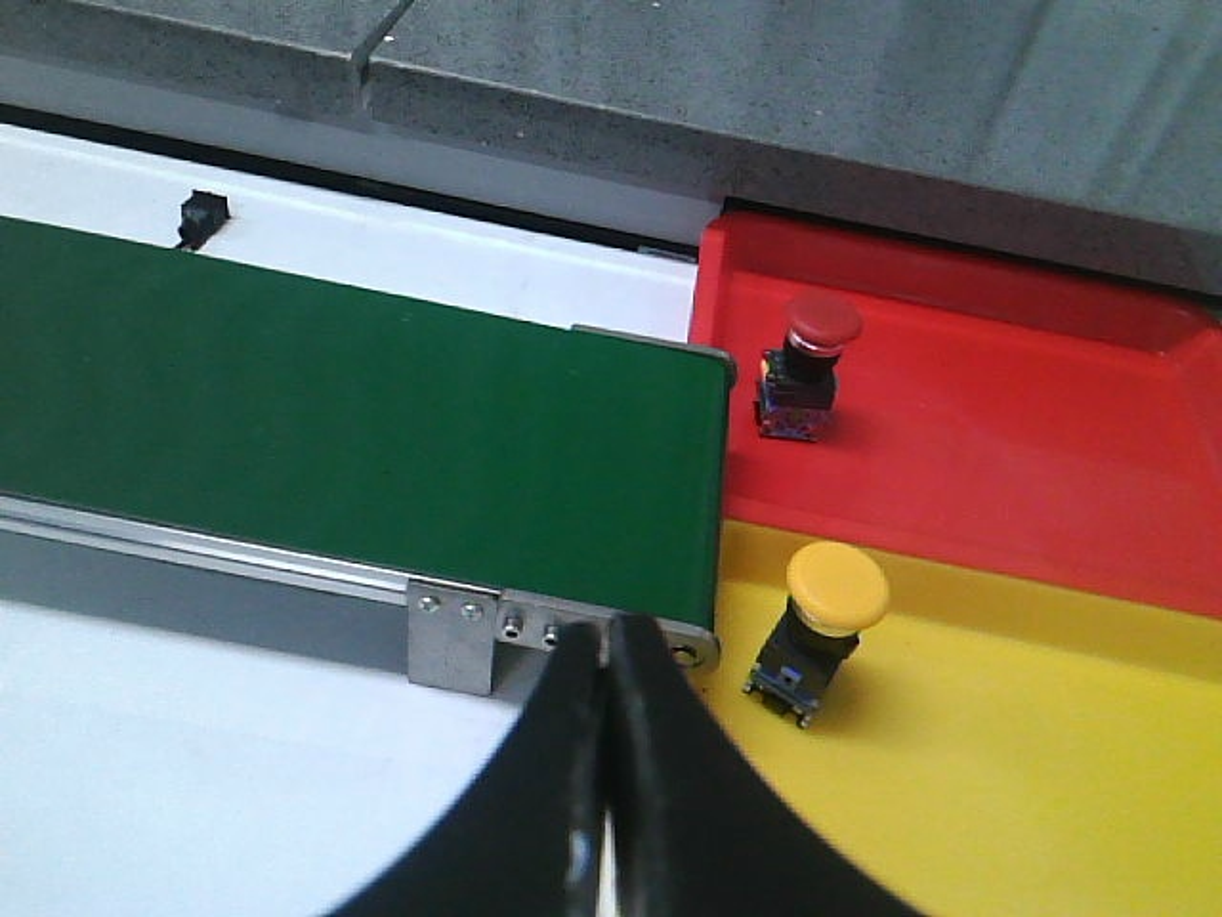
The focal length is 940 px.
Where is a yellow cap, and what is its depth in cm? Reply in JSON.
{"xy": [837, 583], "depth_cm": 34.4}
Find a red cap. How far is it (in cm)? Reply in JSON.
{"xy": [825, 319], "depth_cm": 45.6}
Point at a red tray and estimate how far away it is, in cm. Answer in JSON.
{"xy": [1028, 425], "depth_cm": 53.7}
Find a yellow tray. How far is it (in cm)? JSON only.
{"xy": [1012, 753], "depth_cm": 39.0}
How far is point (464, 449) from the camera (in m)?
0.375
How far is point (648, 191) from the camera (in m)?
0.585
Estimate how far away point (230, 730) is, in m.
0.357
